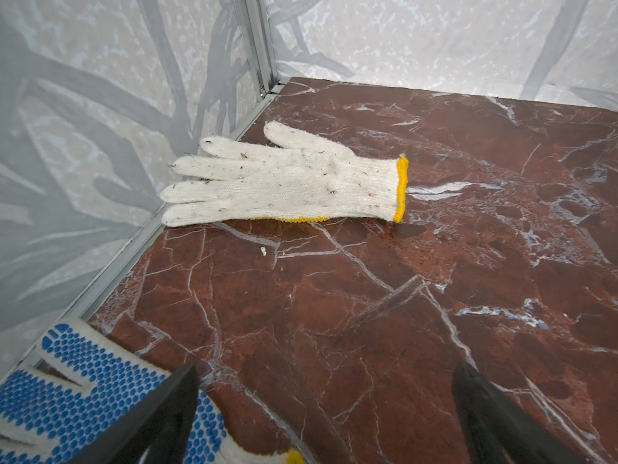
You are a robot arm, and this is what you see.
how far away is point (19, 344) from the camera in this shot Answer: Close to 23.2 centimeters.
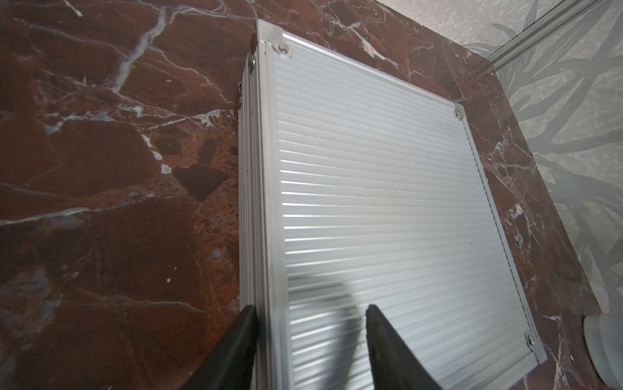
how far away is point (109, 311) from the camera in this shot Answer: Close to 10.7 centimeters.
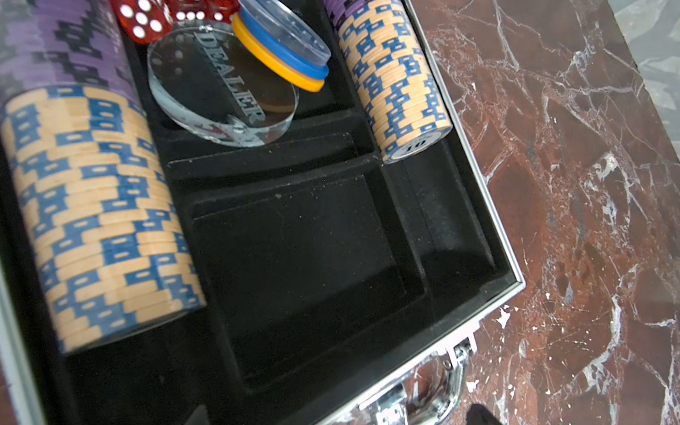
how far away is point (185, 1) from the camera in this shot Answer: Close to 14.2 centimeters.
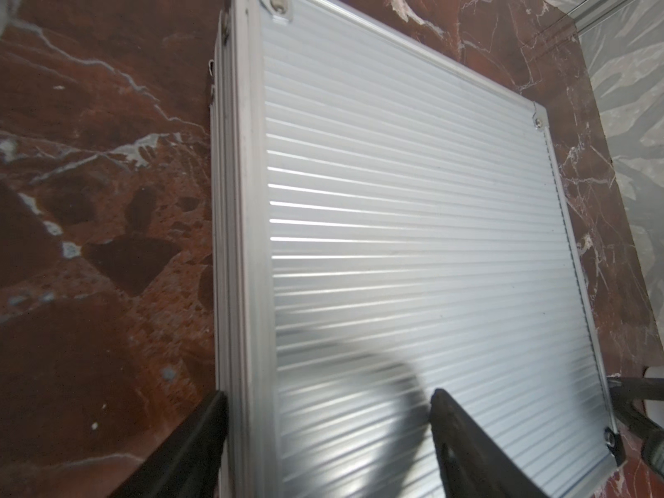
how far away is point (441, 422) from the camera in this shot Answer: Close to 8.6 centimeters.
